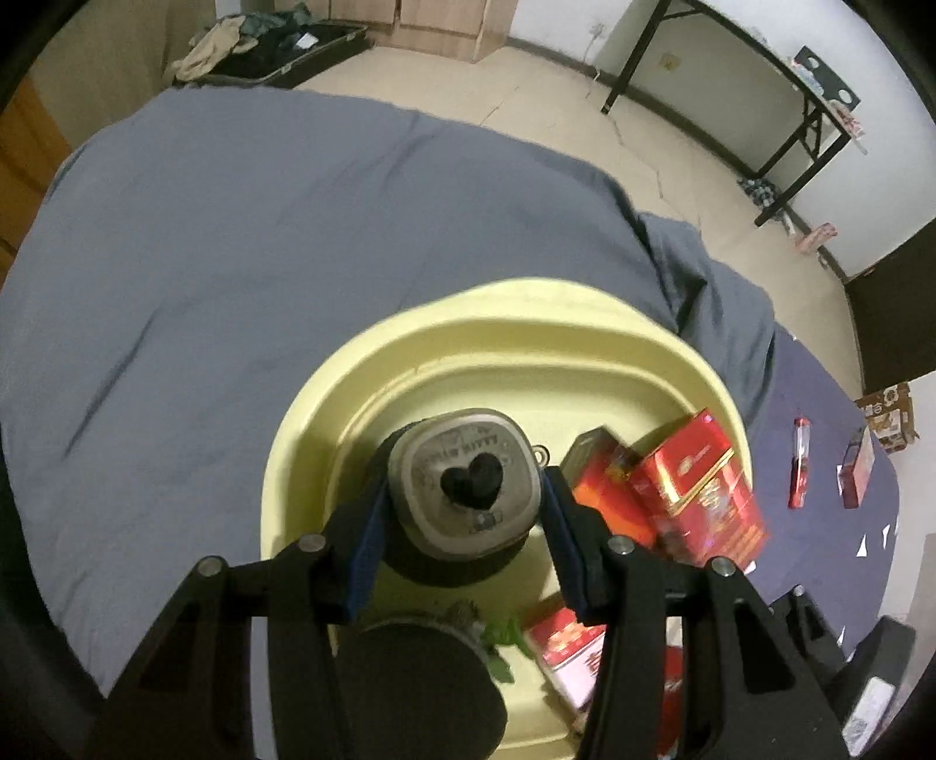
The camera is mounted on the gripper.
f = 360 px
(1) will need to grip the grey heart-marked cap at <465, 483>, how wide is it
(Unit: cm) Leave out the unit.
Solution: 4.3
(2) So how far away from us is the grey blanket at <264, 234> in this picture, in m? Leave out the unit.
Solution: 0.178
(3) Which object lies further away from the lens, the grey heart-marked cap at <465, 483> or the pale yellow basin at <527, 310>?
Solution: pale yellow basin
